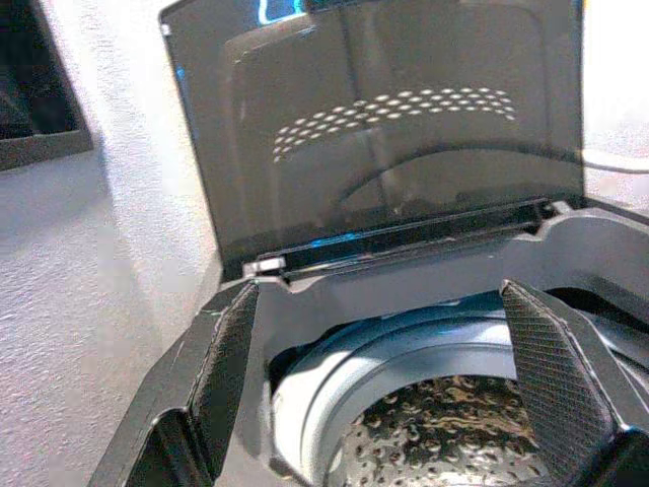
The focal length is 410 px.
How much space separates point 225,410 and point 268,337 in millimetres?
364

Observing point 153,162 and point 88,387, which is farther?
point 153,162

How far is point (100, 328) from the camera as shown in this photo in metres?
0.459

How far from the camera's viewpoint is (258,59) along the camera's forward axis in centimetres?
40.9

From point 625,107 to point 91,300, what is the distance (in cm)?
77.1

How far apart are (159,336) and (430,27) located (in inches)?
21.80

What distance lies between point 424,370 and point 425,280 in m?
0.151

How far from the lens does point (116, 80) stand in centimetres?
52.3

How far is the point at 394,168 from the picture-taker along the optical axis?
45.6cm

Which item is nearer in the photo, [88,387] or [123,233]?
[88,387]

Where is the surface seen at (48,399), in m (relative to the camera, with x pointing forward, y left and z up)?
(0.346, 0.236, -0.134)

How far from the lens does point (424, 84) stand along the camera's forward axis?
432 mm

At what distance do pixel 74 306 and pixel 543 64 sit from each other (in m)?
0.553

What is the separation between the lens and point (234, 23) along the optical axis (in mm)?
400

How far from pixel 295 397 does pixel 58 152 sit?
14.64 inches

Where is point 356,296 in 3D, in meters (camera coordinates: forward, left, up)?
(0.471, -0.034, -0.063)

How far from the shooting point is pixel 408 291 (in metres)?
0.480

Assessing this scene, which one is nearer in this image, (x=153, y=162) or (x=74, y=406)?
(x=74, y=406)

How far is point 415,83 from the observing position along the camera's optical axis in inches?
16.94

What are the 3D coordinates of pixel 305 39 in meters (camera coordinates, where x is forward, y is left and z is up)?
(0.408, 0.021, 0.202)

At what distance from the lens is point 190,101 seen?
0.417 metres
